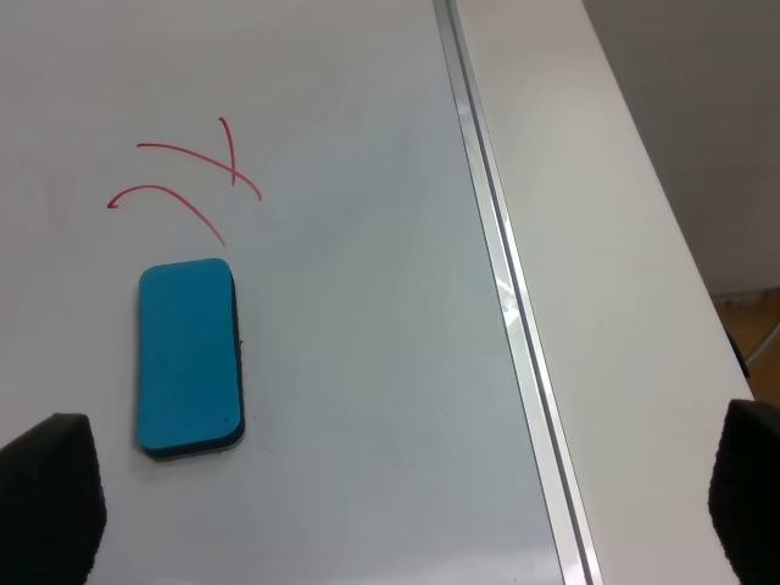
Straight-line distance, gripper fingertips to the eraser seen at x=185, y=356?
The eraser seen at x=185, y=356 lies roughly 11.8 inches from the fingertips.

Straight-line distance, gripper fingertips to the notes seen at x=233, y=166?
The notes seen at x=233, y=166 lies roughly 17.1 inches from the fingertips.

